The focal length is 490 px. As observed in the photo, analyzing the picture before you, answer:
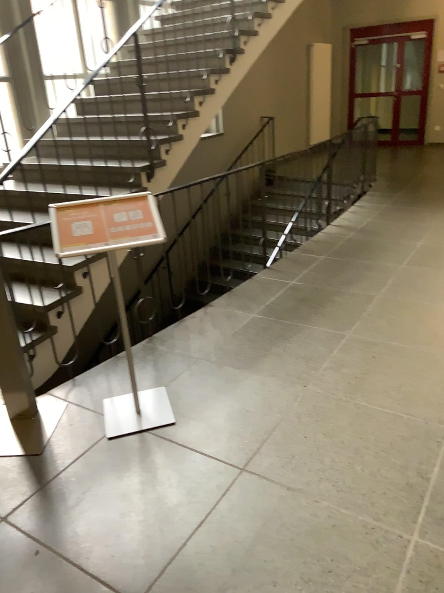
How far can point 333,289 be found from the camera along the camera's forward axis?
148 inches

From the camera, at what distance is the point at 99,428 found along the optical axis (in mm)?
2375

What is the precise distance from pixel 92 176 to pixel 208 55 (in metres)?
1.48

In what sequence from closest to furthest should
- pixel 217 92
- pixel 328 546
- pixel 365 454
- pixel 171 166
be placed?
pixel 328 546 → pixel 365 454 → pixel 171 166 → pixel 217 92

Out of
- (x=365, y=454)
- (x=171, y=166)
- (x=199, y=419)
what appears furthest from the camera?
(x=171, y=166)

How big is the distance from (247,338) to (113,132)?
2569 mm

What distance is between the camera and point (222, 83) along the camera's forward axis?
458cm

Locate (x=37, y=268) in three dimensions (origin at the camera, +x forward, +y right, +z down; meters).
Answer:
(3.31, -1.24, -0.14)

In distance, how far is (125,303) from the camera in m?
3.07

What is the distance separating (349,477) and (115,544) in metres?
0.93

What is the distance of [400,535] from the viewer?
1.70 m

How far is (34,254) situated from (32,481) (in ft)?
3.85

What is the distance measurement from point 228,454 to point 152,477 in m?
0.34

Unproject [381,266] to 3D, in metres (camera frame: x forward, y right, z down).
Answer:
(4.13, 1.35, -0.20)

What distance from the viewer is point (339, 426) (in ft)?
7.47

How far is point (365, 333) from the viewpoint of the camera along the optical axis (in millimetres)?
3082

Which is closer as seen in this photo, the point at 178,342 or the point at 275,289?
the point at 178,342

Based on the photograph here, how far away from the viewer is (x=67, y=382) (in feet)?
9.20

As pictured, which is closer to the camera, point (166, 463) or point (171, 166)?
point (166, 463)

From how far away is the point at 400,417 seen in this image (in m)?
2.31

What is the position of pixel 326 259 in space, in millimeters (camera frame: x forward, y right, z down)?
(4375, 938, -272)

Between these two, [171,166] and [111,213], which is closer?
[111,213]

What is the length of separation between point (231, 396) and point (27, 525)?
111cm
